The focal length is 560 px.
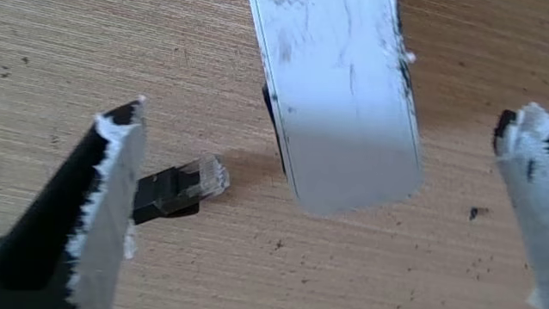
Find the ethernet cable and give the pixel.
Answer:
(178, 182)

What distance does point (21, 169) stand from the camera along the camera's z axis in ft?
0.66

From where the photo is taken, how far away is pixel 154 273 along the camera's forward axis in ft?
0.70

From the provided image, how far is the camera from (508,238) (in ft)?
0.72

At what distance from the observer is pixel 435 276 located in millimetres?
226

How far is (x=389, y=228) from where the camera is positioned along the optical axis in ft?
0.71

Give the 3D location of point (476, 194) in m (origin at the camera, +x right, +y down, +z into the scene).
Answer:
(0.077, 0.015, 0.213)

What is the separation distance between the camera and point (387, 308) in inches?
9.06

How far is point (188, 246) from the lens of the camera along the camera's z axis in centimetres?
21.0

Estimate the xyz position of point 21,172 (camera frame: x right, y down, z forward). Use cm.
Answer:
(-9.1, 0.6, 20.0)

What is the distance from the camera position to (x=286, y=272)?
0.714 ft

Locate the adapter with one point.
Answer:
[336,71]
